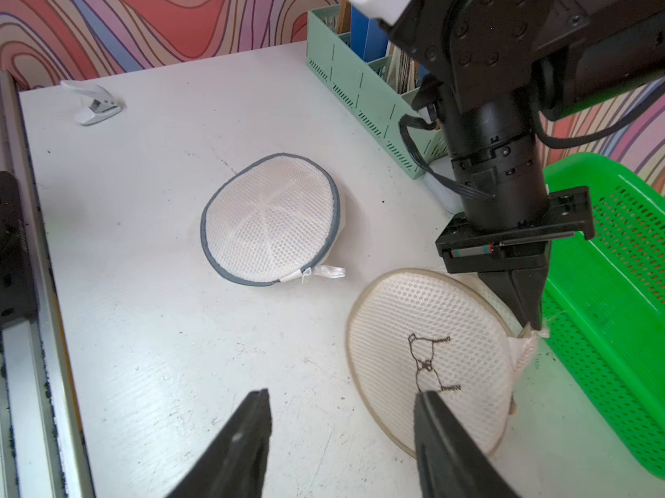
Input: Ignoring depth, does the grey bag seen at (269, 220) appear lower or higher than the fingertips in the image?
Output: The grey bag seen at (269, 220) is higher in the image.
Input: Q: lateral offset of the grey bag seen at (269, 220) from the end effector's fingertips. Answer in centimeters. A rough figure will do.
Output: Just about 9 centimeters left.
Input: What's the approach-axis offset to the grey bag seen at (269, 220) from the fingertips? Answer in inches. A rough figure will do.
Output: About 8 inches.
